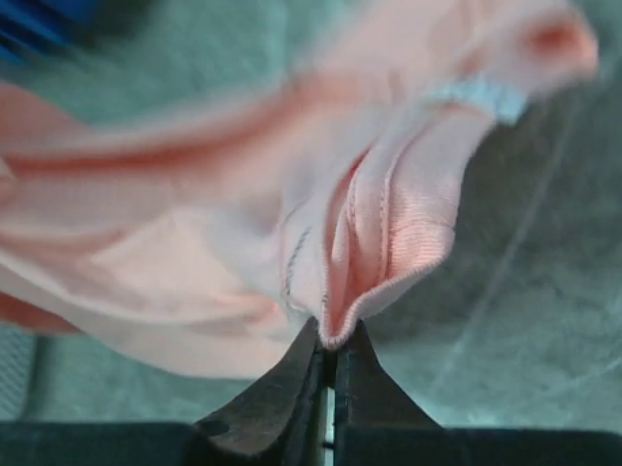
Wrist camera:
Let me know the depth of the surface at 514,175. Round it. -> 33cm
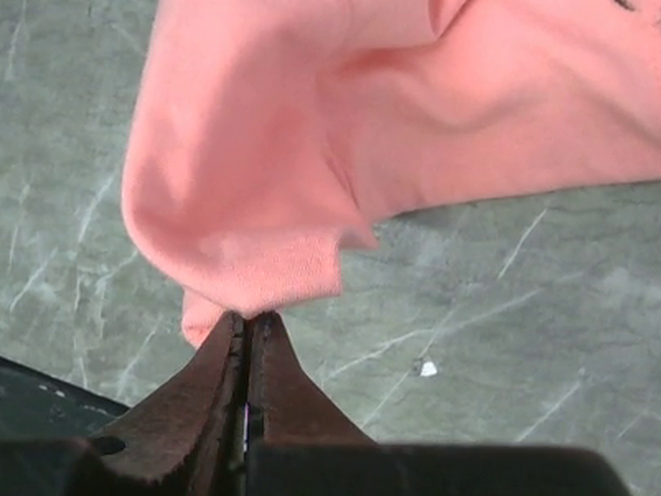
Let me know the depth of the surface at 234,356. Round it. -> 11cm
